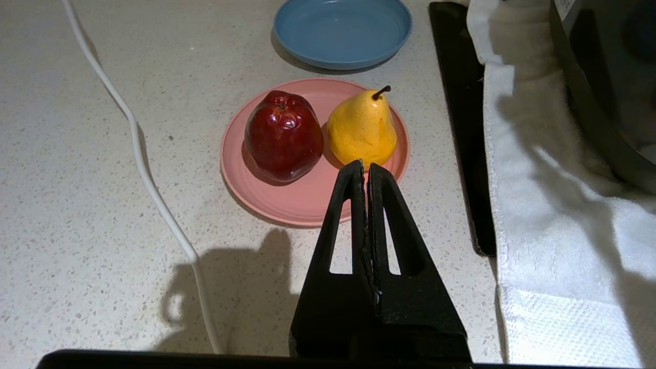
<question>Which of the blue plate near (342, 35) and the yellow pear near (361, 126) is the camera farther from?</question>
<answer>blue plate</answer>
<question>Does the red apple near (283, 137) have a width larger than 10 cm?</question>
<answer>No.</answer>
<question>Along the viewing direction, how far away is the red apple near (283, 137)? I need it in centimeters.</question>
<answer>26.2</answer>
